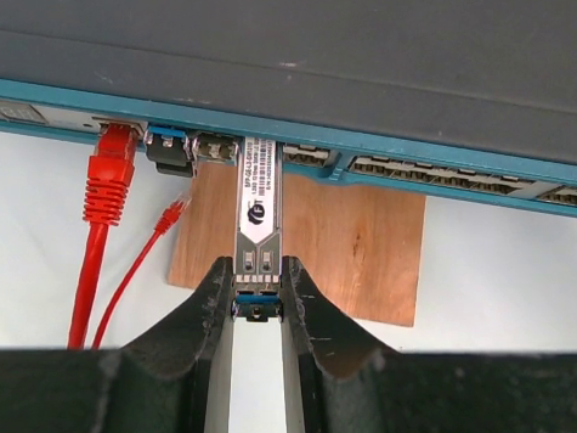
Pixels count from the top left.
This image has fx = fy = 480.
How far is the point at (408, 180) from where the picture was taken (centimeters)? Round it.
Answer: 17
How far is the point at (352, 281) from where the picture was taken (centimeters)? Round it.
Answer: 42
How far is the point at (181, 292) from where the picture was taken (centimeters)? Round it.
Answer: 43
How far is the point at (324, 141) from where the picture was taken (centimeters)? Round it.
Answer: 14
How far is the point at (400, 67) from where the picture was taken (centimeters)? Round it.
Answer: 14
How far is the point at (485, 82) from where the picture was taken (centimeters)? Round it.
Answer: 14
